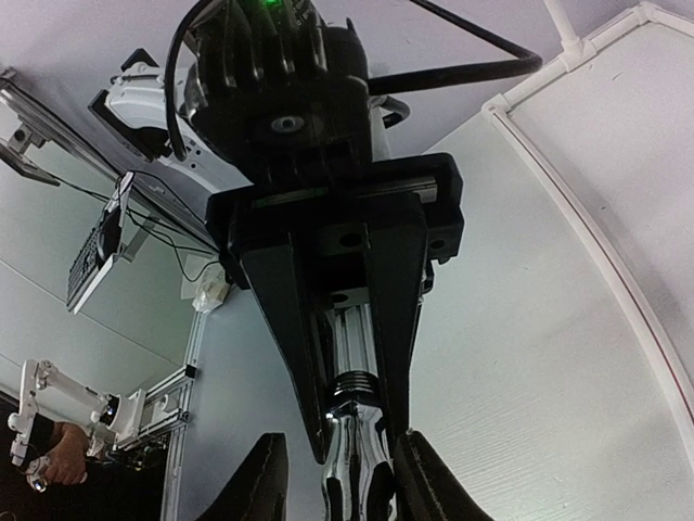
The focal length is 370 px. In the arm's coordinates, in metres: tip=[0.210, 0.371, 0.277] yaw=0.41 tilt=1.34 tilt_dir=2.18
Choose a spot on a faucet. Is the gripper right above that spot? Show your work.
Faucet: pixel (357, 468)
Spot straight below the gripper: (353, 450)
Gap right in the picture: about 0.001 m
Gap up in the picture: about -0.006 m
Picture right, in the arm's axes = (cos(yaw), sin(yaw)) = (cos(0.41), sin(0.41)) = (0.917, 0.399)
Picture up, in the arm's axes = (-sin(yaw), cos(yaw)) = (-0.399, 0.917)
Move = gap right * picture right + gap up * picture up = 0.001 * (0.917, 0.399) + (-0.006) * (-0.399, 0.917) = (0.003, -0.005) m
Goal = tip + move = (0.210, 0.371) + (0.003, -0.005) = (0.213, 0.366) m
Length of the move = sqrt(0.003^2 + (-0.005)^2) = 0.006 m
Lined up (within 0.02 m)? 0.006 < 0.02, so yes
